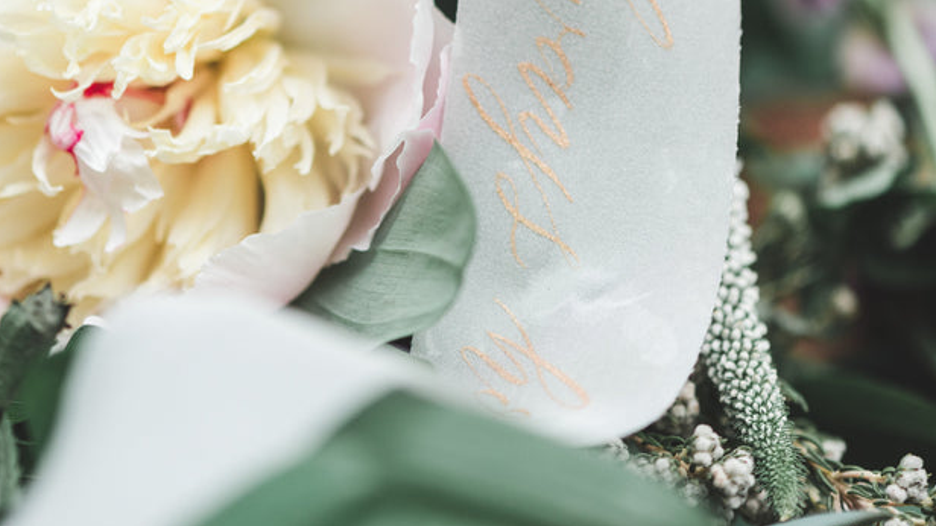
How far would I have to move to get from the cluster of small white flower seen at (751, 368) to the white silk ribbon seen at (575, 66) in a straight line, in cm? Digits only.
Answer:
5.4
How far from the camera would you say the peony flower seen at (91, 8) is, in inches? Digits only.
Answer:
10.2
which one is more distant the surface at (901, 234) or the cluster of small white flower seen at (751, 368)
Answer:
surface at (901, 234)
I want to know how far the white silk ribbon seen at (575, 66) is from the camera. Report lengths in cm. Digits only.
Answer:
26.6
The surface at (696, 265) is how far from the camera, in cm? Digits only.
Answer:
25.9
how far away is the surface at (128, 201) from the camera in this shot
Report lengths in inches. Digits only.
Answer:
10.0
